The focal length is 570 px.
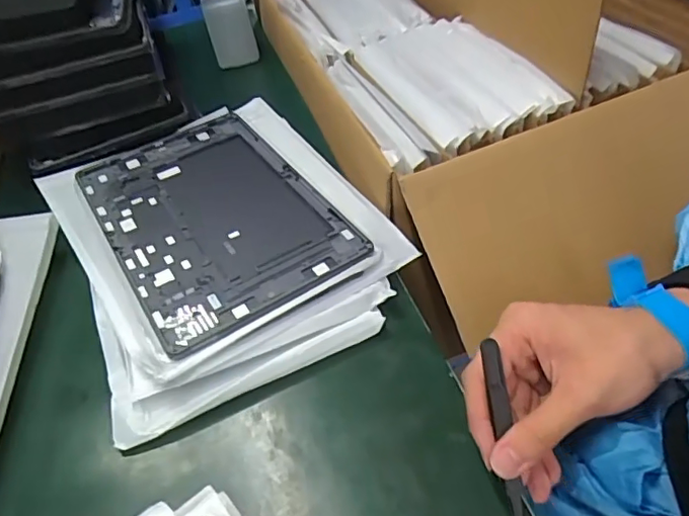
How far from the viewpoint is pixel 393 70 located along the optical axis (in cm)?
58.4

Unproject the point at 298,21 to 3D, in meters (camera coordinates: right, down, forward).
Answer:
(-0.056, -0.289, 0.690)

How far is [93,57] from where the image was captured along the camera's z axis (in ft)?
1.670

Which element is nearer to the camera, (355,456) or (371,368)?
(355,456)

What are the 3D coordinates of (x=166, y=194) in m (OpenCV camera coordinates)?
(-0.158, -0.056, 0.503)

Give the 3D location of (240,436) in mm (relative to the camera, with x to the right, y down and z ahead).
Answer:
(-68, 117, 368)

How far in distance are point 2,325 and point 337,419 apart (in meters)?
0.260

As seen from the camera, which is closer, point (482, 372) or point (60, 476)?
point (482, 372)

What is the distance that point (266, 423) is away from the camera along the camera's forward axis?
37.1 centimetres

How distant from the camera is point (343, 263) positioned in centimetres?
42.2

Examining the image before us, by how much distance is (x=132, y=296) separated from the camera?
0.416m

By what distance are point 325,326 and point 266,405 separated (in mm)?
70

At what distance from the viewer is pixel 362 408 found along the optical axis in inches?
14.71

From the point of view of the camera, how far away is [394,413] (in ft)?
1.210

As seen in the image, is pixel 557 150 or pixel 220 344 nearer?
pixel 220 344

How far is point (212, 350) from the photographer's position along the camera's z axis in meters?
0.376

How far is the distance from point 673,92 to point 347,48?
12.66 inches

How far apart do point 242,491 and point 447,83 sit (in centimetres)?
40.4

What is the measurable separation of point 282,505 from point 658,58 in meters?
0.498

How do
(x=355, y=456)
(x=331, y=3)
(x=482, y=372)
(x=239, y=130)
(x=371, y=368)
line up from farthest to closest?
(x=331, y=3) → (x=239, y=130) → (x=371, y=368) → (x=355, y=456) → (x=482, y=372)

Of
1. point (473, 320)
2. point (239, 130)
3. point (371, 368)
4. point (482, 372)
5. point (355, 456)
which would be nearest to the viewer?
point (482, 372)

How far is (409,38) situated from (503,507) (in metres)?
0.484

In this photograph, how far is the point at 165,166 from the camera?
53.5cm
